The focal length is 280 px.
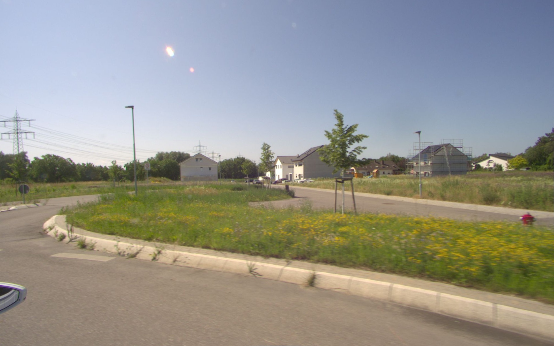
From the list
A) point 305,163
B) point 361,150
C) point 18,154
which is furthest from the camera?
point 305,163

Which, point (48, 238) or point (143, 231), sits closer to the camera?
point (143, 231)

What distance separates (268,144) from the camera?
25858 millimetres

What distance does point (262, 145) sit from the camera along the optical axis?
84.4ft

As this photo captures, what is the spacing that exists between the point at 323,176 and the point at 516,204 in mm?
54039

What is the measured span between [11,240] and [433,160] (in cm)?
8138

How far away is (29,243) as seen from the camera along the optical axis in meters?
6.58

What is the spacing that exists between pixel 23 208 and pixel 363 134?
61.4ft

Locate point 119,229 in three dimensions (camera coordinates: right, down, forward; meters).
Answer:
(-3.78, 1.19, 6.81)

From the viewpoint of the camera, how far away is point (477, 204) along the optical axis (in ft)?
57.6

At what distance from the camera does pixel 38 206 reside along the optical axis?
17168 mm

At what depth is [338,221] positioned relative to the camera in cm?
662

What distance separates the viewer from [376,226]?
21.3 ft

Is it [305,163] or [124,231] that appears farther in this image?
[305,163]

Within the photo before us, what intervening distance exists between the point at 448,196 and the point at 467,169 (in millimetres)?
67230

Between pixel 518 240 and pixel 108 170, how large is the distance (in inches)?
1861

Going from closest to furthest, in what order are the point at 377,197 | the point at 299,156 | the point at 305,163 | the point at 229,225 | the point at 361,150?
1. the point at 229,225
2. the point at 361,150
3. the point at 377,197
4. the point at 305,163
5. the point at 299,156

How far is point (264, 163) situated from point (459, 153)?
70.0 metres

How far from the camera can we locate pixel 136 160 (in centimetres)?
2091

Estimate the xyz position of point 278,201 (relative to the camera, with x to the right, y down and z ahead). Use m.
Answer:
(0.06, 1.68, 21.48)

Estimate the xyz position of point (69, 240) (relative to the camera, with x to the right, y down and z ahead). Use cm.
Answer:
(-496, 142, 675)

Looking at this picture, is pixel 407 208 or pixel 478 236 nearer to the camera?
pixel 478 236

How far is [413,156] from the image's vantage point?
77696 millimetres
